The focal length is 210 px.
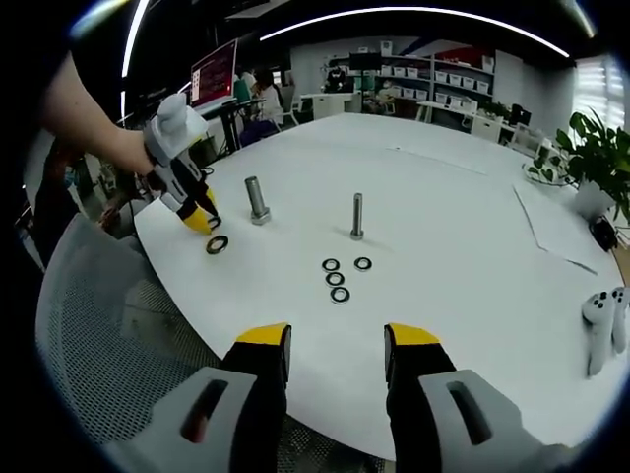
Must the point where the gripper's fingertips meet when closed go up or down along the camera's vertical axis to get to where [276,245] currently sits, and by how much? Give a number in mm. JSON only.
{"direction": "up", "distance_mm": 41}

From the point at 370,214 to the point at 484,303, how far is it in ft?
0.641

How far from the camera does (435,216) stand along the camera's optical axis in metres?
0.283

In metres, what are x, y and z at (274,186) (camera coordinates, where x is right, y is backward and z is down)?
(-0.101, -0.381, -0.091)

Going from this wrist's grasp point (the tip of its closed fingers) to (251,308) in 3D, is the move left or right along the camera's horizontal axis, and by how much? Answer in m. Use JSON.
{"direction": "left", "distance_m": 0.087}

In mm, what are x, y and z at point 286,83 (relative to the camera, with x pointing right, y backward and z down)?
(-1062, -4342, -3971)

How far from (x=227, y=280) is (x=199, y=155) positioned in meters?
2.162

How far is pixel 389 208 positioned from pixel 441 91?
206.55 inches

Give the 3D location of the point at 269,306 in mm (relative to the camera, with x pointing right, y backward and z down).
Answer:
(-57, -191, 72)

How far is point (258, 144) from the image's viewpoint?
656mm

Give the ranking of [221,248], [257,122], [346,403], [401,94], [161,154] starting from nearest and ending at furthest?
[346,403] < [161,154] < [221,248] < [257,122] < [401,94]

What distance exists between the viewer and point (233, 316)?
182 mm

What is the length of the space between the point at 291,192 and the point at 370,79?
4288 millimetres

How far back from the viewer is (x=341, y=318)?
17.8 cm

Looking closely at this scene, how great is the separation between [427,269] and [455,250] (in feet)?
0.183

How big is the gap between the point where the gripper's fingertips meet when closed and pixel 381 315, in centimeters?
6.6

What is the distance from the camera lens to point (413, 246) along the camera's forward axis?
23.9cm

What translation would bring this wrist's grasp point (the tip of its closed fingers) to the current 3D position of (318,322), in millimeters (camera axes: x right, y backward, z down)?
(-19, -49, 25)

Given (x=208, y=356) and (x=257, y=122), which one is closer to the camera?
(x=208, y=356)

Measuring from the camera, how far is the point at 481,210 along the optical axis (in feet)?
0.951

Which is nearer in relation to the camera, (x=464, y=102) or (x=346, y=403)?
(x=346, y=403)

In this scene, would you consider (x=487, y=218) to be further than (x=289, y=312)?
Yes

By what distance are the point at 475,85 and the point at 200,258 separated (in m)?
5.519

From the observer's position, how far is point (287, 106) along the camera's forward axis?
2.323 metres

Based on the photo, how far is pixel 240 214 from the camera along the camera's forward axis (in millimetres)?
318

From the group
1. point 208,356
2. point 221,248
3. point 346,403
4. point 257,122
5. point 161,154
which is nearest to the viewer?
point 346,403

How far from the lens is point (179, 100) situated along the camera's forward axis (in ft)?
0.500
